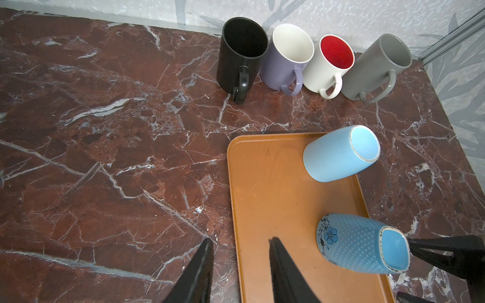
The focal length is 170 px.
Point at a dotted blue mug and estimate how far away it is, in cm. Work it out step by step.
Location: (352, 241)
Edge pixels: (356, 271), (370, 219)
Span in pixels = sqrt((370 - 356)^2 + (271 - 219)^2) = 54 px
Physical span ≈ 7.4 cm
Depth = focal length * physical span / span in pixels = 170 * 7.4 / 54 = 23.3 cm
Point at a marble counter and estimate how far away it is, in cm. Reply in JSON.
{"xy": [105, 131], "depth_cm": 28.2}
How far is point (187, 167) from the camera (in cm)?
29.5
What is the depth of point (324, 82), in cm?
37.3
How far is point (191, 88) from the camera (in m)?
0.341
